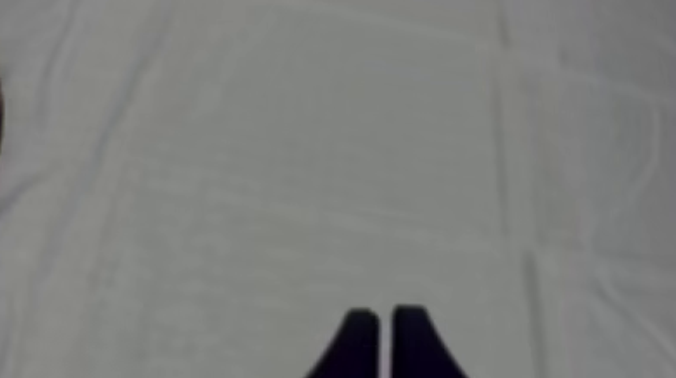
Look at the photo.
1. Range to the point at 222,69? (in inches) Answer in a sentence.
The distance from the camera to the point at 222,69 is 16.3 in.
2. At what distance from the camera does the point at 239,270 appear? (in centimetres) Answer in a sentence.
The point at 239,270 lies at roughly 31.7 cm from the camera.
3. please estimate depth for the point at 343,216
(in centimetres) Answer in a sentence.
The distance between the lens and the point at 343,216 is 34.8 cm.
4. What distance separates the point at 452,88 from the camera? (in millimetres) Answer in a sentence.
The point at 452,88 has a depth from the camera of 433 mm.
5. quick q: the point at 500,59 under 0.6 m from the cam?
yep
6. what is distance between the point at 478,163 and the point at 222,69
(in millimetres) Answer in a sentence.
Between the point at 478,163 and the point at 222,69, the distance is 168 mm.
